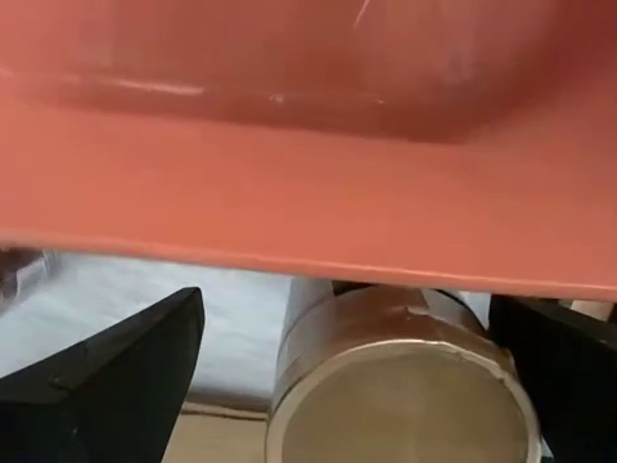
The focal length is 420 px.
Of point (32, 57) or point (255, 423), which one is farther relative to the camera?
point (255, 423)

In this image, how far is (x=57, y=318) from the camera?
21.2cm

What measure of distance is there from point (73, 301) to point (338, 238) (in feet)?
0.602

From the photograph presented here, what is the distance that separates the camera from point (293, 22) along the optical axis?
163 millimetres

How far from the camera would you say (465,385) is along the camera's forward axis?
0.082 m

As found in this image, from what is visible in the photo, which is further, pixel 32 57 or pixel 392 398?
pixel 32 57

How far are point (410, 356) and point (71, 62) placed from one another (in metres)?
0.175

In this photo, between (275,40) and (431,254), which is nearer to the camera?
(431,254)

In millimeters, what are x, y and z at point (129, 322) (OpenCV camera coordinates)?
(-36, 18, 83)

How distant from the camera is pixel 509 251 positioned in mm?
76

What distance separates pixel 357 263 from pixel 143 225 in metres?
0.040

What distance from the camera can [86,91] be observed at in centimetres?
17.4

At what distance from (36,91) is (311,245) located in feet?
0.533

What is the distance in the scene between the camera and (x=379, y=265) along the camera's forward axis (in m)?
0.069

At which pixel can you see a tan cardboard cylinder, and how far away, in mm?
(400, 378), 82 mm

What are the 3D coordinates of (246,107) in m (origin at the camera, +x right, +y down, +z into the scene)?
(-0.026, -0.052, 0.173)

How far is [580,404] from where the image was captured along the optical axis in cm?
7.5

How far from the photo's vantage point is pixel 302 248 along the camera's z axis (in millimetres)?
73
